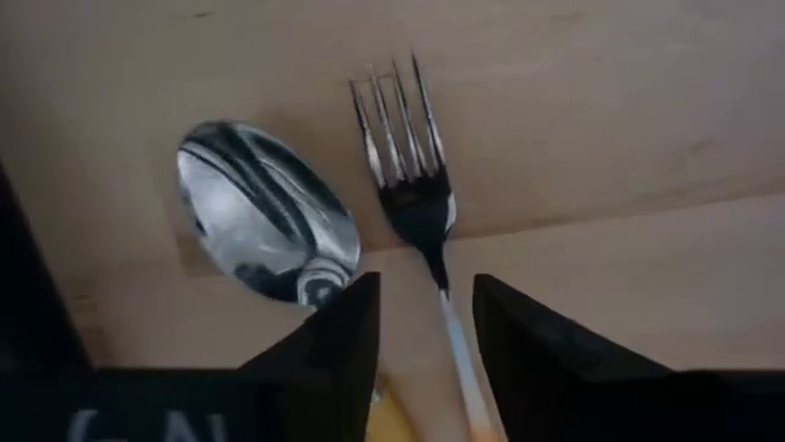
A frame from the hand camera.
To center the fork located at <405, 184> on the tool axis, the gripper moves 7 mm left and 27 mm up.
Laterally, the spoon located at <265, 227> lies away from the gripper tips by 46 mm left.
